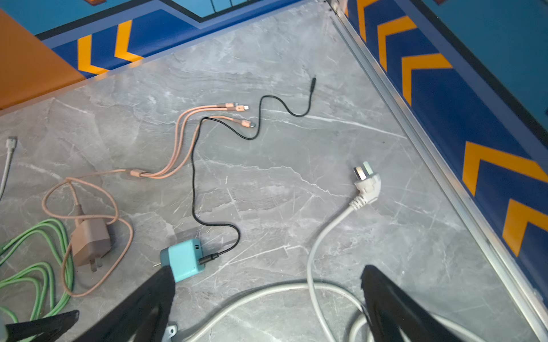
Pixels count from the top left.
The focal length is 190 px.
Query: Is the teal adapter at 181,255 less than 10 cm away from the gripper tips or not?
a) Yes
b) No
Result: b
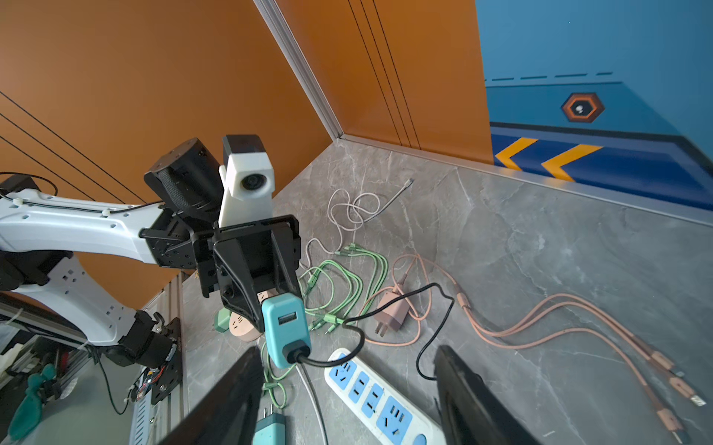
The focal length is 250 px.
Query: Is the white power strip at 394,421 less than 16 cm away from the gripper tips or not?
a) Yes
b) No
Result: b
